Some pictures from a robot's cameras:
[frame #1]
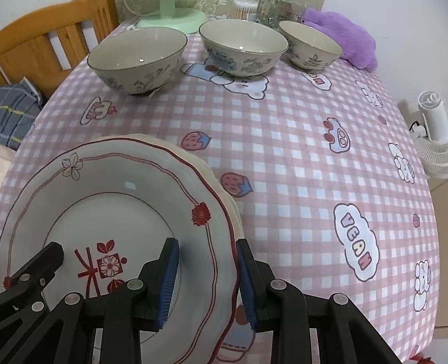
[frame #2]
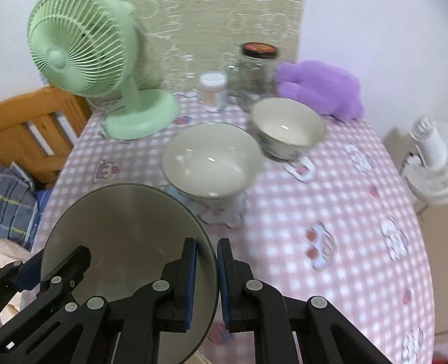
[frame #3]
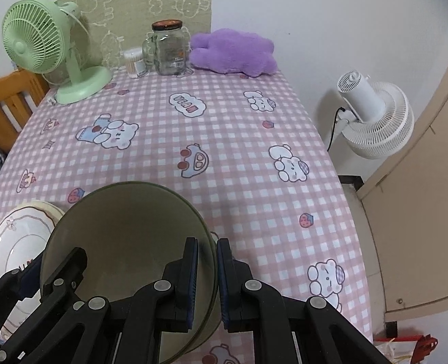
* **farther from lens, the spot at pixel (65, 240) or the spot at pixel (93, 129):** The spot at pixel (93, 129)
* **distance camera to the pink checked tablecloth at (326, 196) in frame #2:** 30.5 cm
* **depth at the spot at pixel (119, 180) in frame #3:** 29.0 cm
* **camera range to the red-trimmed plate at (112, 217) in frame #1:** 12.8 cm
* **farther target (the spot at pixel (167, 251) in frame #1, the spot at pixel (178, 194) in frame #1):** The spot at pixel (178, 194) in frame #1
